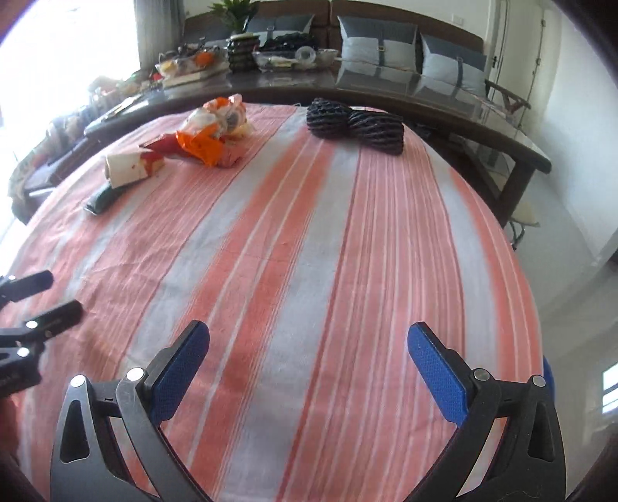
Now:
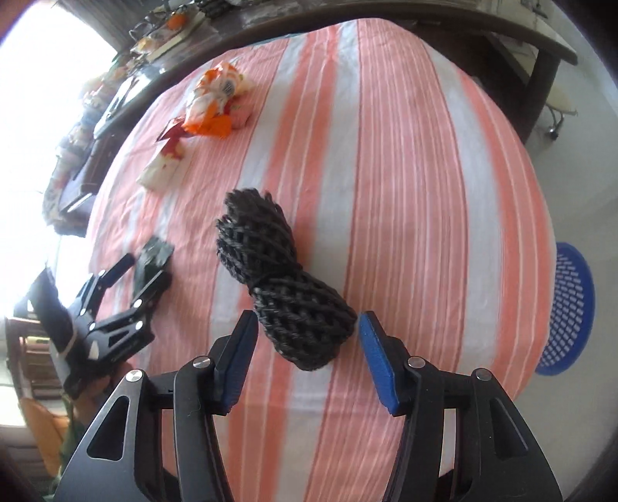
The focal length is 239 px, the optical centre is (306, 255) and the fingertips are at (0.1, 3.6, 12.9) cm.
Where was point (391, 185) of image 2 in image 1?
[382, 254]
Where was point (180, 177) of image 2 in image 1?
[145, 193]
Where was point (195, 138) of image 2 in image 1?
[177, 161]
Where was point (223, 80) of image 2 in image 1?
[230, 111]
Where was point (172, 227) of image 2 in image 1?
[115, 241]
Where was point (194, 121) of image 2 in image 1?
[188, 132]
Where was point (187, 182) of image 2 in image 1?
[150, 200]
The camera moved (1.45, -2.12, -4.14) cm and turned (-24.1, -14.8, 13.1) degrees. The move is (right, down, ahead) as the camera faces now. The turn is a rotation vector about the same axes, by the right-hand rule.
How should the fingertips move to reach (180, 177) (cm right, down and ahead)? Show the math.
In image 1: (145, 193)
Lens distortion: too large to triangulate
Estimated depth ≈ 23.6 cm
Right of the camera ≈ -14.5 cm
Down from the camera ≈ -9.0 cm
Offset = (right, down, depth) - fingertips = (-14.5, -9.0, 23.6) - (0.1, 3.6, 12.9) = (-14.6, -12.6, 10.7) cm
Between the fingers? no
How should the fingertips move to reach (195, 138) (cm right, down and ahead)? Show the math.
In image 1: (177, 161)
Lens distortion: too large to triangulate
Estimated depth ≈ 24.6 cm
Right of the camera ≈ -13.8 cm
Down from the camera ≈ -14.5 cm
Offset = (right, down, depth) - fingertips = (-13.8, -14.5, 24.6) - (0.1, 3.6, 12.9) = (-13.9, -18.1, 11.7) cm
Between the fingers? no
